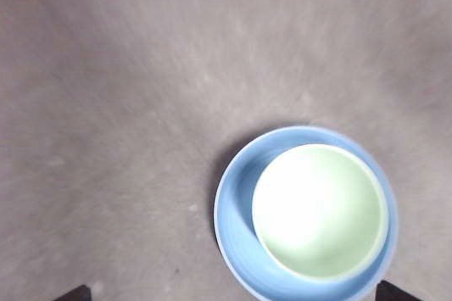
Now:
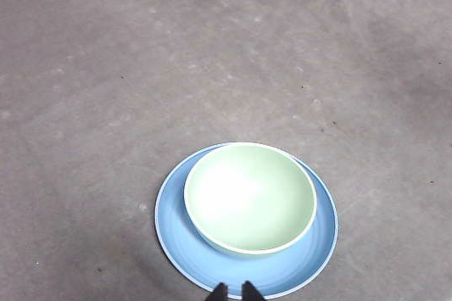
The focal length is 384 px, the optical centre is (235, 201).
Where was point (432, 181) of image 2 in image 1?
[423, 247]
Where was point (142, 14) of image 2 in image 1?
out of view
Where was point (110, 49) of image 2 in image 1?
[41, 25]
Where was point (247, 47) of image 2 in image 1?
[231, 23]
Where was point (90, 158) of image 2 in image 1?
[28, 219]
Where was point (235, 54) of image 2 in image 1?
[215, 38]
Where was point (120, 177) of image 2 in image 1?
[68, 246]
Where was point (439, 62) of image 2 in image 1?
out of view
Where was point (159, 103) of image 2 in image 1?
[113, 128]
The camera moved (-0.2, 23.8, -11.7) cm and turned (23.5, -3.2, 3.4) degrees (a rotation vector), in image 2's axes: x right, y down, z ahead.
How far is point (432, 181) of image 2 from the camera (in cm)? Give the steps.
Same point in image 1: (423, 247)
Lens distortion: small
With the camera's turn undone = (423, 247) rotated by (-23.5, 3.2, -3.4) degrees = (489, 415)
Parallax in y = 415 - 181 = 234 px
Pixels from centre = 415 - 201 = 214 px
Depth = (focal length * move down - pixels from centre * move ahead) / parallax = (384 * 23.8 - 214 * (-11.7)) / 234 = (9139.2 - (-2503.8)) / 234 = 11643 / 234 = 49.8 cm
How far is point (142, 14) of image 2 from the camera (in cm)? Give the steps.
Same point in image 1: out of view, so can't triangulate
Depth by eye ≈ 64.4 cm
